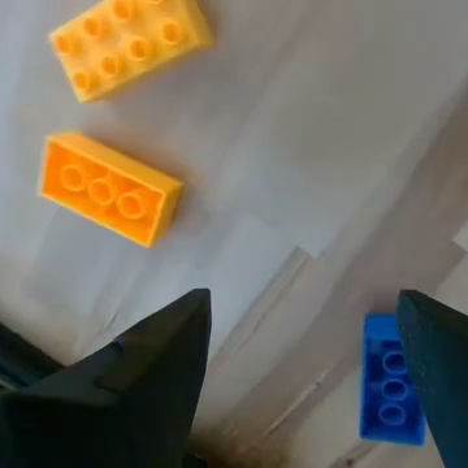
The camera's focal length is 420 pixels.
Rotate the picture 270 degrees clockwise. Does the yellow-orange block at (x=98, y=182) end up below or above the blue block at (x=393, y=423)?
Answer: Below.
Turn this picture upside down. Is the blue block at (x=393, y=423) then on the right or left of the yellow-orange block at (x=98, y=182)?
Answer: Left.
